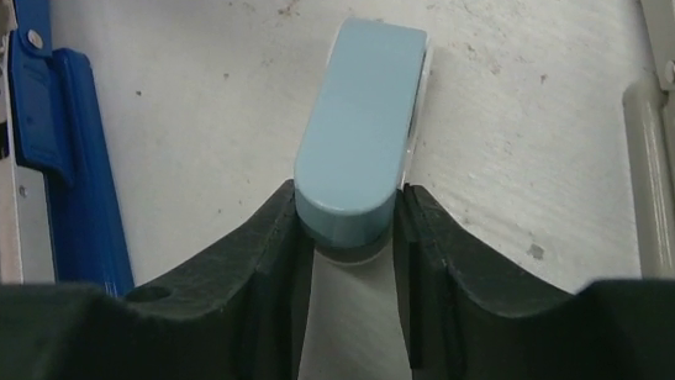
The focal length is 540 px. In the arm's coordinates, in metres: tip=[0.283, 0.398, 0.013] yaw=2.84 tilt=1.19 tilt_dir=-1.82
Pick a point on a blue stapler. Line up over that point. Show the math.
Blue stapler: at (43, 216)
Going straight down, the gripper lands at: (354, 194)
Offset right in the image ≈ -0.085 m
Offset up in the image ≈ -0.007 m
Image right, in the arm's axes = (cos(yaw), sin(yaw)) = (cos(2.84), sin(2.84)) = (-0.955, 0.297)
Image up, in the arm's axes = (-sin(yaw), cos(yaw)) = (-0.297, -0.955)
Move = offset right × image right + offset up × image up = -0.085 × (-0.955, 0.297) + (-0.007) × (-0.297, -0.955) = (0.083, -0.019) m
New position = tip + move = (0.283, 0.398) + (0.083, -0.019) = (0.366, 0.379) m
Distance to move = √(0.083² + (-0.019)²) = 0.085 m
Lined up before the move (within 0.02 m)? 0.085 ≥ 0.02, so no
